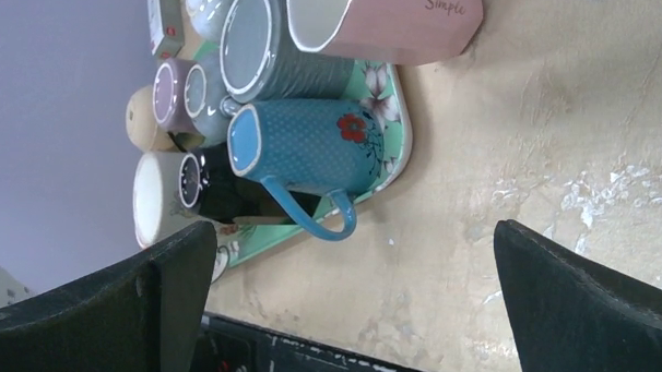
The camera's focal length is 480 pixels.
Could you estimate how far the black mug at pixel <229, 200> is from the camera? A rough figure will do.

16 in

How far to go forward till I'm level with the green tray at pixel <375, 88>? A rough figure will do.

9 in

How far should the hand move laterally to line up with the black mug at pixel <229, 200>? A rough figure will do.

4 in left

The blue mug at pixel <304, 141>: nearer than 12 in to the end effector's fingertips? (yes/no)

yes

The green tray is to the right of the end effector, true? (yes/no)

yes

